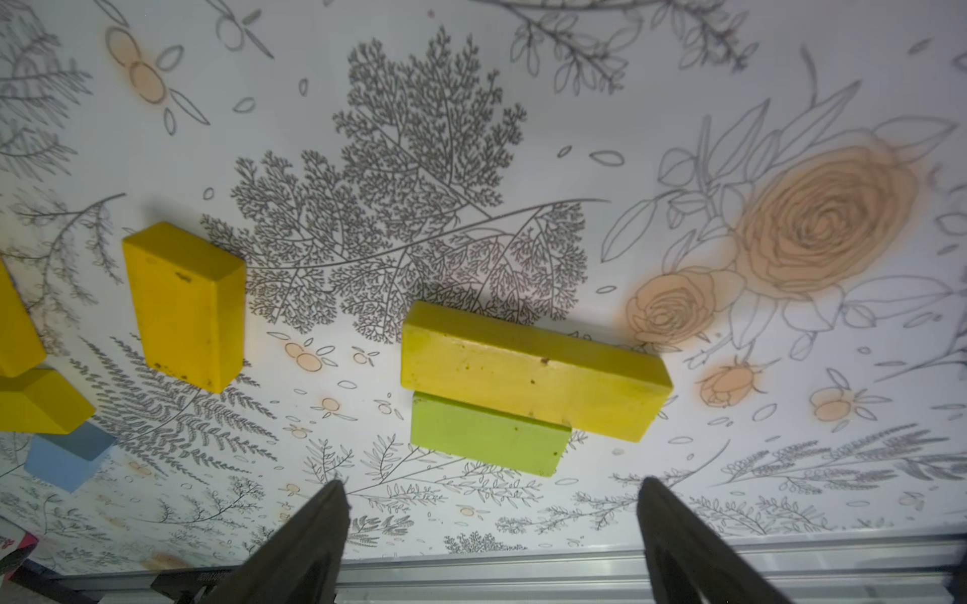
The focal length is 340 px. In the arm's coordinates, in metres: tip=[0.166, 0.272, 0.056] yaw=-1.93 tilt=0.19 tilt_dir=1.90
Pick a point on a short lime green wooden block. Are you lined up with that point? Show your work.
Short lime green wooden block: pixel (458, 429)
Spot straight below the gripper: (503, 404)
Gap right in the picture ~ -0.017 m
Gap up in the picture ~ -0.015 m
Picture right, in the arm's axes = (cos(yaw), sin(yaw)) = (cos(-1.93), sin(-1.93)) = (-0.352, -0.936)
Picture up, in the arm's axes = (-sin(yaw), cos(yaw)) = (0.936, -0.352)
Move = gap right * picture right + gap up * picture up = -0.017 * (-0.352, -0.936) + (-0.015) * (0.936, -0.352) = (-0.008, 0.021) m
New position = tip + move = (0.166, 0.272) + (-0.008, 0.021) = (0.158, 0.293) m
Length of the move = sqrt((-0.008)**2 + 0.021**2) = 0.022 m
Lined up (within 0.02 m)? 0.022 >= 0.02, so no
